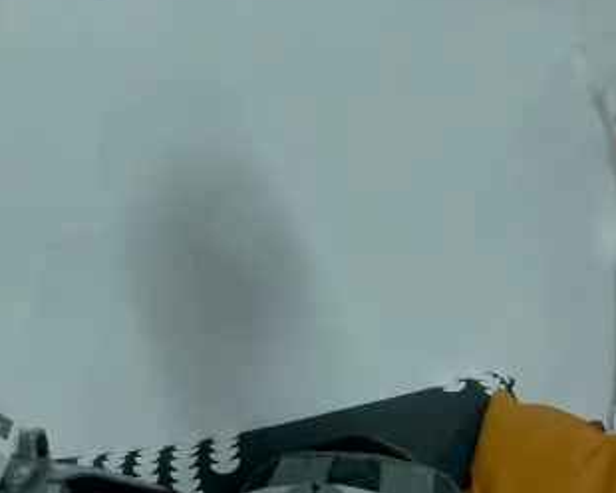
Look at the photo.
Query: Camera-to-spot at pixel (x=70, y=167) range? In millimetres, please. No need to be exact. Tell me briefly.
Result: It's about 454 mm away.
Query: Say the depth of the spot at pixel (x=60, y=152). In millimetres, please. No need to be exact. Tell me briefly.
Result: Maybe 456 mm.
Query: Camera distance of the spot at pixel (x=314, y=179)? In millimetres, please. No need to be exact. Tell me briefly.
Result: It's roughly 483 mm from the lens.
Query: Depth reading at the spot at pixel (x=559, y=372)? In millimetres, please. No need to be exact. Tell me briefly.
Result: About 478 mm from the camera.
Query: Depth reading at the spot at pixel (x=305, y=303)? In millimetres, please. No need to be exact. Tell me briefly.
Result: The camera is 453 mm from the spot at pixel (x=305, y=303).
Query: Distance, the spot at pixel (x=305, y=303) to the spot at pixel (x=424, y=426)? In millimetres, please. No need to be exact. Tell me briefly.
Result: Roughly 270 mm in a straight line.
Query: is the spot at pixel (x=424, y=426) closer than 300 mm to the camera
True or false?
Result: false
